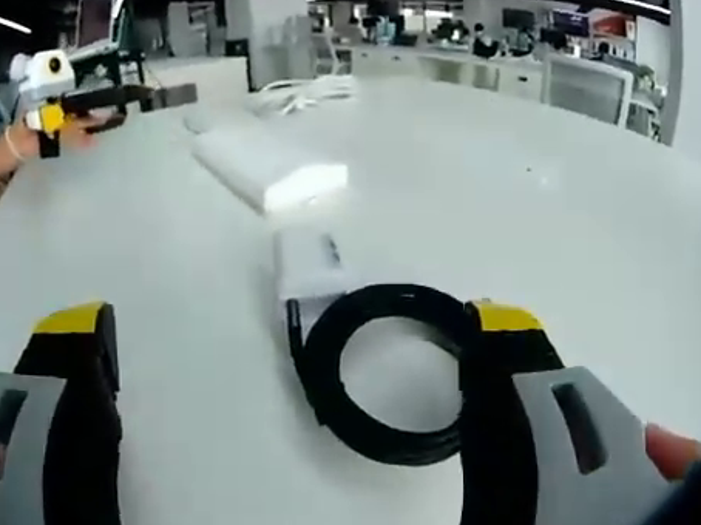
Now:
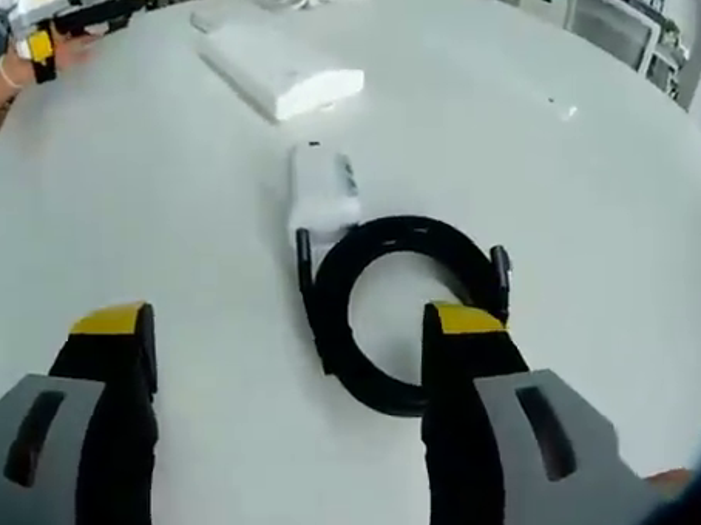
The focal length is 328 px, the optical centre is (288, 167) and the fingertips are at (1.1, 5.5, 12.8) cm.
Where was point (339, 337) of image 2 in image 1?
[331, 392]
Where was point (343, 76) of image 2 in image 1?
[328, 169]
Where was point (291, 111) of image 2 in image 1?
[279, 203]
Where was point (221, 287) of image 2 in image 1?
[212, 357]
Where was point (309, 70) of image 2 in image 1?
[296, 164]
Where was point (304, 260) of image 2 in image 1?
[294, 326]
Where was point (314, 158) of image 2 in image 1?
[299, 236]
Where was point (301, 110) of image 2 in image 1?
[289, 202]
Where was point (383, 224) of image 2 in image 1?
[371, 292]
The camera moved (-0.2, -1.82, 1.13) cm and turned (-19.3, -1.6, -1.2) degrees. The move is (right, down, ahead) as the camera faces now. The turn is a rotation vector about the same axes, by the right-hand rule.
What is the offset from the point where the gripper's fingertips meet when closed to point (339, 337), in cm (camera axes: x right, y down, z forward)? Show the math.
Same point in image 1: (331, 392)
Lens distortion: too large to triangulate
Depth: about 10.9 cm
Right of the camera: about 1.9 cm
Down from the camera: about 6.3 cm
From the fingertips = (right, down, depth) - fingertips = (1.9, 6.3, 10.9) - (1.1, 5.5, 12.8) = (0.8, 0.8, -1.9) cm
Would closing now pinch that exact spot? yes
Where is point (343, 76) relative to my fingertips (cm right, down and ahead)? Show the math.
Same point in image 1: (328, 169)
Lens distortion: too large to triangulate
Depth: about 26.4 cm
Right of the camera: about 4.6 cm
Down from the camera: about -7.7 cm
From the fingertips = (right, down, depth) - fingertips = (4.6, -7.7, 26.4) - (1.1, 5.5, 12.8) = (3.5, -13.2, 13.6) cm
Would closing now pinch that exact spot? no
